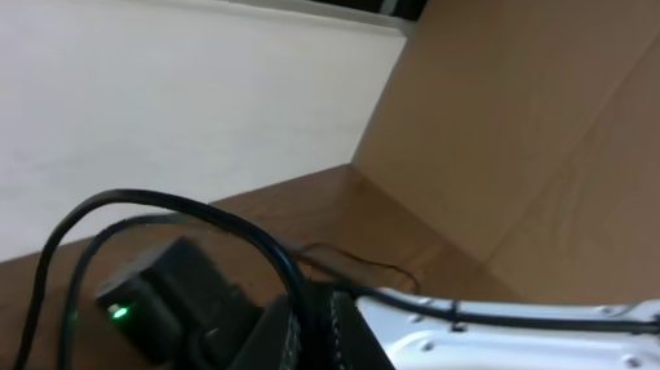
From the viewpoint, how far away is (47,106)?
17.69 inches

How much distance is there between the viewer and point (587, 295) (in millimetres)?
850

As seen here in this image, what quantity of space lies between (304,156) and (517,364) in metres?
0.76

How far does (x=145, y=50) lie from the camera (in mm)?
501

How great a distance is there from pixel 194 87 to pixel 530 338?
52.4cm

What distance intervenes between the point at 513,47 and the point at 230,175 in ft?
2.03

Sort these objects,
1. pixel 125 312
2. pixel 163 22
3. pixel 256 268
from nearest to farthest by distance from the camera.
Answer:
1. pixel 125 312
2. pixel 163 22
3. pixel 256 268

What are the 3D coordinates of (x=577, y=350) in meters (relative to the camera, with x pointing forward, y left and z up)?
(0.215, -0.123, -0.082)

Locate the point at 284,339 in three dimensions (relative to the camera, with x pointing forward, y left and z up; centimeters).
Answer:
(7.1, 0.8, -2.6)

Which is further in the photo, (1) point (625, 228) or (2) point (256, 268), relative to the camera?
(1) point (625, 228)

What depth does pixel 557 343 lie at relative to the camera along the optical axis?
0.22 metres

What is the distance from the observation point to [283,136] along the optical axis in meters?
0.84

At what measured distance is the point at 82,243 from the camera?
600 mm

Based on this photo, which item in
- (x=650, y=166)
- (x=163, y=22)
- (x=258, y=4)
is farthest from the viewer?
(x=650, y=166)

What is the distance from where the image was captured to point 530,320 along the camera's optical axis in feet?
0.77

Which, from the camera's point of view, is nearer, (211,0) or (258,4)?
(211,0)

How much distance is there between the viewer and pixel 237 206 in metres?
0.81

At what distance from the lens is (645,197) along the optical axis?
0.77 metres

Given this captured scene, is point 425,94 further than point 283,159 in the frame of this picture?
Yes

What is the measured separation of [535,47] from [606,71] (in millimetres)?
132

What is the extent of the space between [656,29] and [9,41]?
36.58 inches

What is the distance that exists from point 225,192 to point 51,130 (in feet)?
1.20

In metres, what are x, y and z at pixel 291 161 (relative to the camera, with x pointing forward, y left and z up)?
(0.923, 0.087, 0.052)
